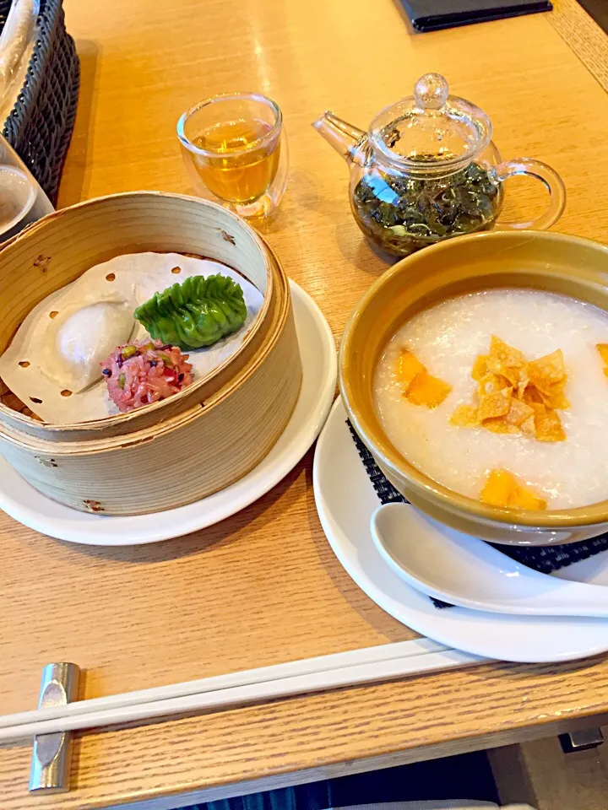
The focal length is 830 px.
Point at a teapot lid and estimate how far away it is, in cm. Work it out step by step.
Pixel: (431, 129)
Edges: (369, 133), (491, 126)
Span in pixels = √((491 − 369)² + (133 − 126)²) = 122 px
Physical span ≈ 6.6 cm
Depth = focal length × physical span ÷ span in pixels = 830 × 6.6 ÷ 122 = 44.9 cm
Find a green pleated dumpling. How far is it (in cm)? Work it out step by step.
Pixel: (194, 311)
Edges: (139, 322), (244, 301)
Span in pixels = √((244 − 139)² + (322 − 301)²) = 107 px
Physical span ≈ 5.3 cm
Depth = focal length × physical span ÷ span in pixels = 830 × 5.3 ÷ 107 = 41.1 cm
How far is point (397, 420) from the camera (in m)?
0.354
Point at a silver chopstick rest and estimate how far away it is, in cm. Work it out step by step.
Pixel: (60, 741)
Edges: (46, 791), (63, 663)
Span in pixels = √((63 − 46)² + (791 − 663)²) = 129 px
Physical span ≈ 4.9 cm
Depth = focal length × physical span ÷ span in pixels = 830 × 4.9 ÷ 129 = 31.5 cm
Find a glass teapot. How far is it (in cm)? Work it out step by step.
Pixel: (429, 170)
Edges: (315, 126), (563, 197)
Span in pixels = √((563 − 315)² + (197 − 126)²) = 258 px
Physical span ≈ 13.7 cm
Depth = focal length × physical span ÷ span in pixels = 830 × 13.7 ÷ 258 = 44.1 cm
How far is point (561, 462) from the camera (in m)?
0.341
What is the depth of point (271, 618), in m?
0.342
